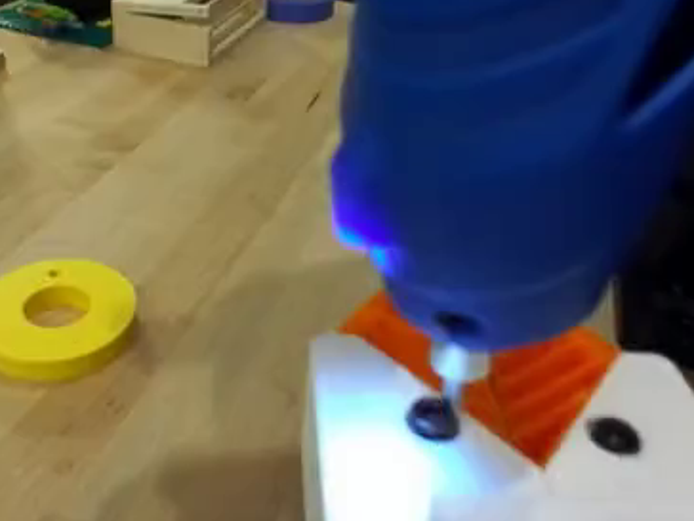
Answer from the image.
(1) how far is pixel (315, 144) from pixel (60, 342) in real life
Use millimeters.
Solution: 318 millimeters.
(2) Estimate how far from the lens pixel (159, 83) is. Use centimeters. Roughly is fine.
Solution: 68 centimeters.
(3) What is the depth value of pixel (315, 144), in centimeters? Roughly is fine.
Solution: 61 centimeters.
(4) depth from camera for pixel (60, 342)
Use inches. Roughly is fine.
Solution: 14 inches.
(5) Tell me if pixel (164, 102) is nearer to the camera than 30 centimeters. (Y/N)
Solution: N.
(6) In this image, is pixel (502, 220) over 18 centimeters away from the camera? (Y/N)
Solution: N.
